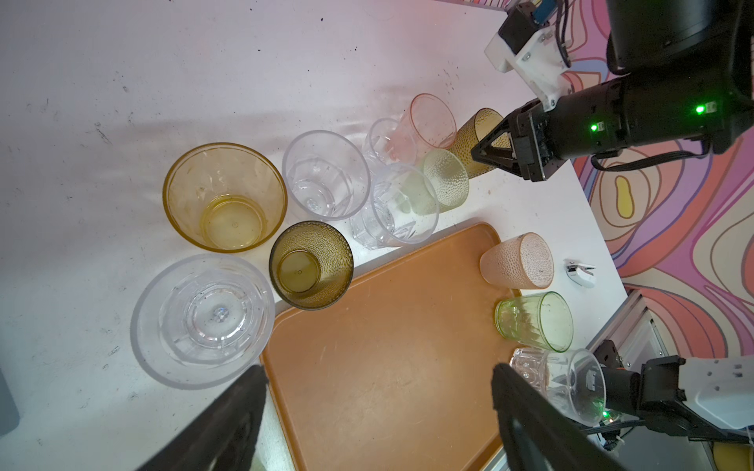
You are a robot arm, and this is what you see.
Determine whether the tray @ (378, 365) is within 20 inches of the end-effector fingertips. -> Yes
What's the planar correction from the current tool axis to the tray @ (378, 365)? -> Right 0.1 inches; down 7.3 inches
